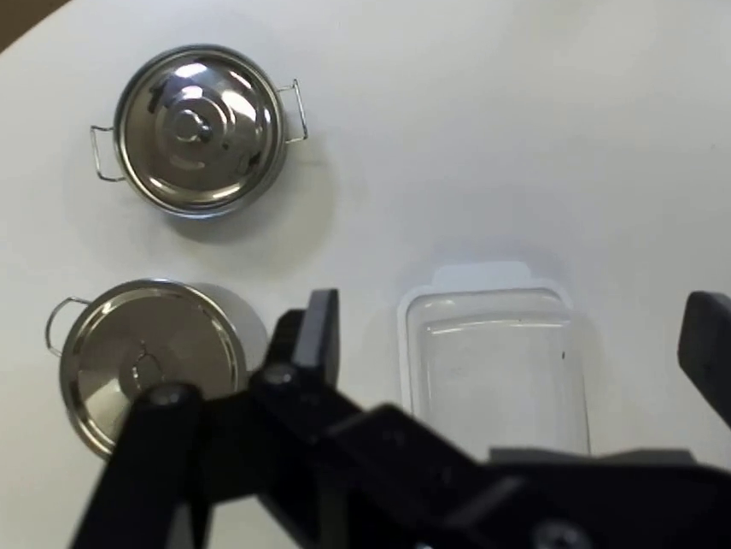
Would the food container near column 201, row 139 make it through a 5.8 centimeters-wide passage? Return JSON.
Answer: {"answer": false}
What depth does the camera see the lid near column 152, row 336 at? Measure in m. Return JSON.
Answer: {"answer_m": 0.327}
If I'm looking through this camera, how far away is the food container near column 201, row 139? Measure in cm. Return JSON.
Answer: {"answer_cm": 37.1}
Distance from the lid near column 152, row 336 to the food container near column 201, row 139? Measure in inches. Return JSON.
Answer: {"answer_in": 4.7}
